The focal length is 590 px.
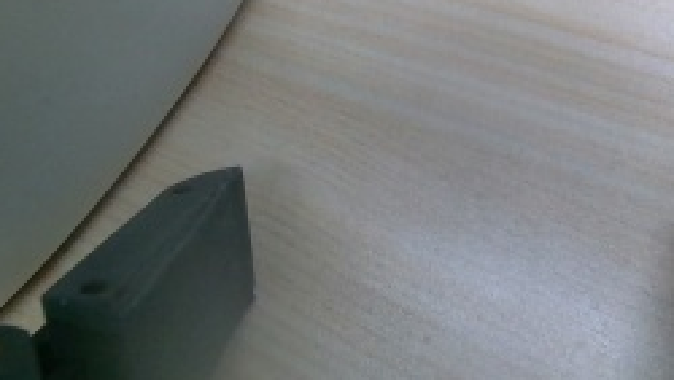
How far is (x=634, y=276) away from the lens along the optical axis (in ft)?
0.36

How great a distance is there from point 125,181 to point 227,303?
0.06m

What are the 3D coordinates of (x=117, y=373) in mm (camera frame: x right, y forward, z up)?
(-23, 68, -20)

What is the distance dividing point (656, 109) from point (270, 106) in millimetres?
90

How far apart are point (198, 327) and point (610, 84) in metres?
0.10

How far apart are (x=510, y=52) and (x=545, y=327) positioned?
0.07 m

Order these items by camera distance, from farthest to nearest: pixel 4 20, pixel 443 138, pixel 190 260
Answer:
pixel 443 138 > pixel 4 20 > pixel 190 260

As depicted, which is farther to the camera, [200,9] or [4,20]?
[200,9]

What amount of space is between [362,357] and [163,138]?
0.07 meters

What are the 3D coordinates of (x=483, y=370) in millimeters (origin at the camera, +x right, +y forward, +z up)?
(28, 109, -34)

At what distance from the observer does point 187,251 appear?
0.08 metres

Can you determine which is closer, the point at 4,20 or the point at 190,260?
the point at 190,260

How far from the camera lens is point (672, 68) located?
0.418ft

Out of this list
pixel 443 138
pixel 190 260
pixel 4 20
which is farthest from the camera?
pixel 443 138

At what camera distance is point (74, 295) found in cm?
6.8

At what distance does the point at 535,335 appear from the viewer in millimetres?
110

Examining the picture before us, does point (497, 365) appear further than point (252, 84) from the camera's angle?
No

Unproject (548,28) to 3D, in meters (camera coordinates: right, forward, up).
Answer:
(0.053, 0.138, 0.040)

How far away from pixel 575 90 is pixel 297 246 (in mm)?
72

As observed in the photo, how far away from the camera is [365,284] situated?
4.73 inches

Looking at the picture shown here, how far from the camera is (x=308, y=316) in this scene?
0.392 feet

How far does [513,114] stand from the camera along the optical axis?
0.424 ft

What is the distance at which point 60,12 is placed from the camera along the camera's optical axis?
113 millimetres
